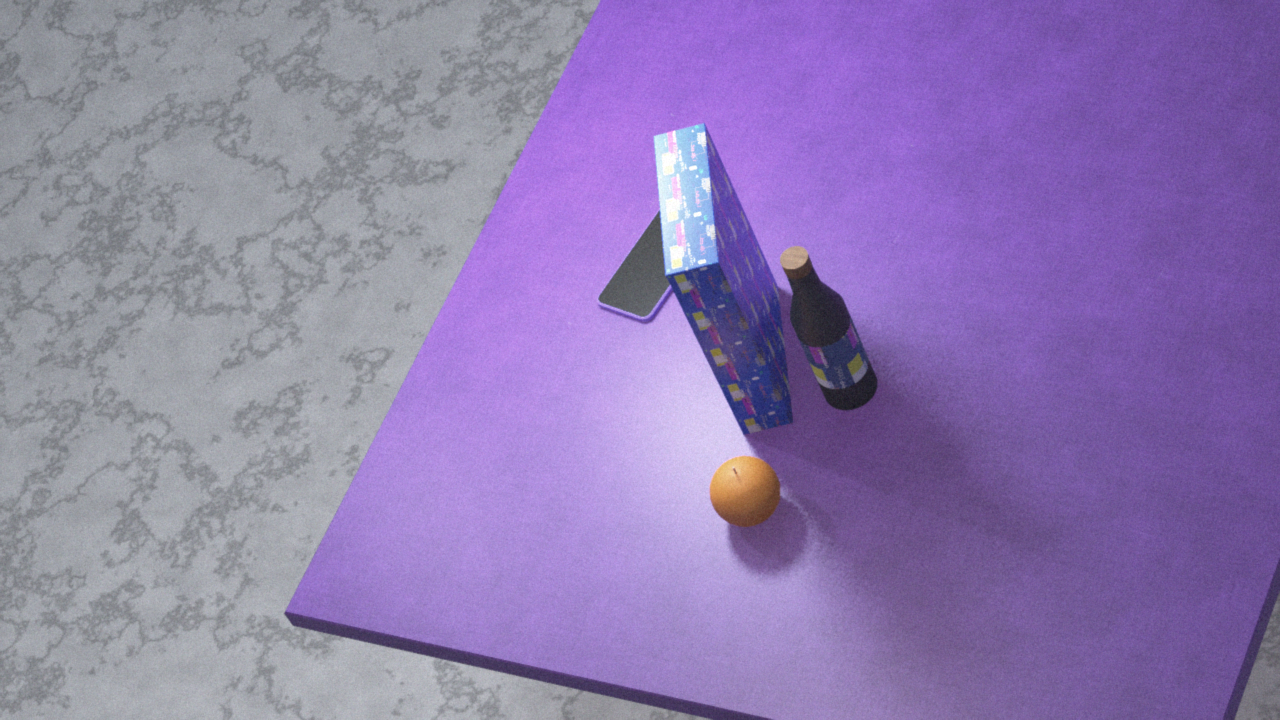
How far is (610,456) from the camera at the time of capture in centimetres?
366.8

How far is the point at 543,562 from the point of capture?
11.844ft

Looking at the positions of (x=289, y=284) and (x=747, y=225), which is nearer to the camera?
(x=747, y=225)

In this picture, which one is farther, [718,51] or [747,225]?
[718,51]

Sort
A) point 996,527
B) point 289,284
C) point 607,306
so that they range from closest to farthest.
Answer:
point 996,527 → point 607,306 → point 289,284

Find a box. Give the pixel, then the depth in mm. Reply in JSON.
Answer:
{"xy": [722, 279], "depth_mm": 3424}

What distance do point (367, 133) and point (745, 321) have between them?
202.9 cm

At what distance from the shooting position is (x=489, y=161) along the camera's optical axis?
17.342 ft

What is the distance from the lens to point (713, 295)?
11.296ft

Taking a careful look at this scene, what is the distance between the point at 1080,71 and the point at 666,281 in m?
0.523

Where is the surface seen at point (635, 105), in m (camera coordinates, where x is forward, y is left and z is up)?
(3.971, 0.005, 0.300)

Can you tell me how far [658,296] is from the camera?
377.3 centimetres

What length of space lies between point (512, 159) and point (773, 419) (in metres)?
1.739

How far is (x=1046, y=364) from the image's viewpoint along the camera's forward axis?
3.562 meters

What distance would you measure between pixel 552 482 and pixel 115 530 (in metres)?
1.563

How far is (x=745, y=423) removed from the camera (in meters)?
3.613

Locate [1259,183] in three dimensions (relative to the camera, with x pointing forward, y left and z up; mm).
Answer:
(3619, -666, 190)

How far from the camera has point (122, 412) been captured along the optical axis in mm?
5206
